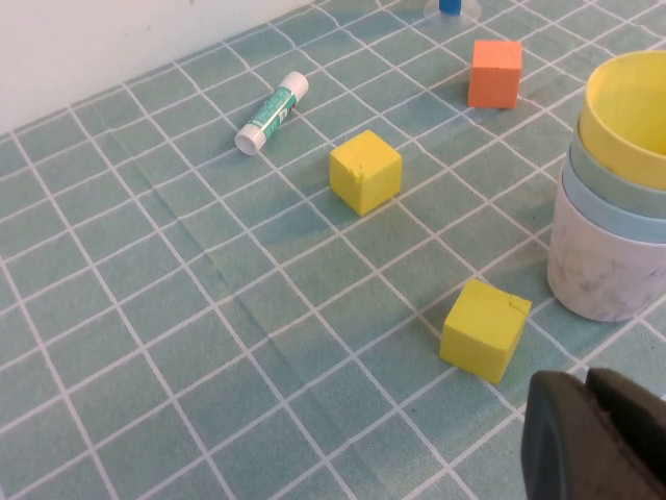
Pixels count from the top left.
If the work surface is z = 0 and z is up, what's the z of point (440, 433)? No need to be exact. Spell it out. zero centimetres
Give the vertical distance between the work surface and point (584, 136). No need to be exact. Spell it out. twelve centimetres
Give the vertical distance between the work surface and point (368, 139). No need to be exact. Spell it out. four centimetres
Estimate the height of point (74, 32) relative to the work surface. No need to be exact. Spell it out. five centimetres
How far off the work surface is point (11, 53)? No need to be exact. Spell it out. six centimetres
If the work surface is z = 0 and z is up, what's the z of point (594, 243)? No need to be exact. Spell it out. seven centimetres
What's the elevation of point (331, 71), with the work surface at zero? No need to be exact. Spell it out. zero centimetres
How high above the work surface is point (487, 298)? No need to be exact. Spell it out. four centimetres
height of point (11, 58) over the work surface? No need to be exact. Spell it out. five centimetres
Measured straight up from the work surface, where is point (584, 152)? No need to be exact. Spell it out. eleven centimetres
